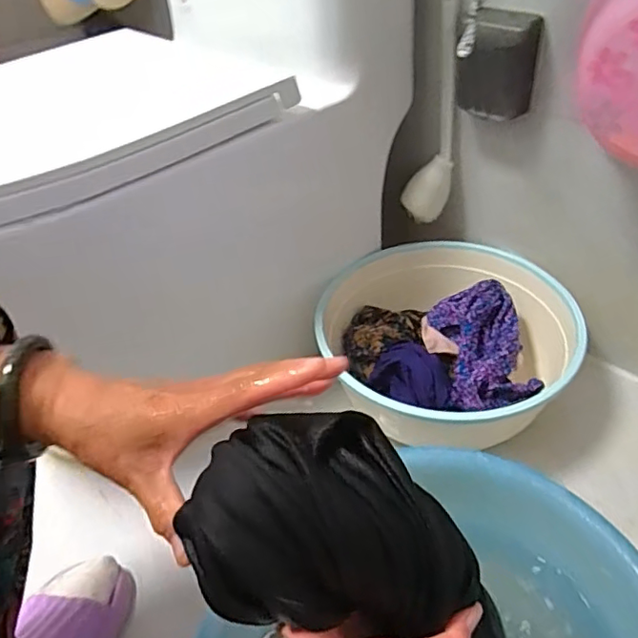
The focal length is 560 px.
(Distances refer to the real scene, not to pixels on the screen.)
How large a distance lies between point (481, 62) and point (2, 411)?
63.3cm

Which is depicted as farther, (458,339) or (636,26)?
(458,339)

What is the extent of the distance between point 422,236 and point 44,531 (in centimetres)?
67.1

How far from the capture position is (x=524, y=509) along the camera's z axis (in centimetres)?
55.9

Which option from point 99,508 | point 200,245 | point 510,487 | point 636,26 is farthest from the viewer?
point 99,508

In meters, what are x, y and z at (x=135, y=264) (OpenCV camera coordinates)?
(-0.195, -0.059, 0.615)

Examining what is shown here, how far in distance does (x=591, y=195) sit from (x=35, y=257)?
693 mm

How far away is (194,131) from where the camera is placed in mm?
580

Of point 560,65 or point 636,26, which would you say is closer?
point 636,26

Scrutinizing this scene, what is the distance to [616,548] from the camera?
0.504 meters

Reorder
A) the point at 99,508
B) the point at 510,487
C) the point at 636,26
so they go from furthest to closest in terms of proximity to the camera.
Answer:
the point at 99,508 → the point at 510,487 → the point at 636,26

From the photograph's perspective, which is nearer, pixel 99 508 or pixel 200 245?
pixel 200 245

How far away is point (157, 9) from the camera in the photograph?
1.091m

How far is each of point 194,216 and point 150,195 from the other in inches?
2.23

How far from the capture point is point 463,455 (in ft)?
1.947

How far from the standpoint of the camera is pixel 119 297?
628mm

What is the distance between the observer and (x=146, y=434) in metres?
0.319

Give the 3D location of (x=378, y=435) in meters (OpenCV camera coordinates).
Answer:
(0.034, 0.066, 0.323)

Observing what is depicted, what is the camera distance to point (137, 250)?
0.607 m

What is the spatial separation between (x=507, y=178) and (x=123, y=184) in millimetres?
535

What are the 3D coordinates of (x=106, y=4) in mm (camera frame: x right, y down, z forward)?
(-401, -598, 1069)

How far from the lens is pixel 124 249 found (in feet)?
1.961

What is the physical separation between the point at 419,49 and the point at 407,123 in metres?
0.106
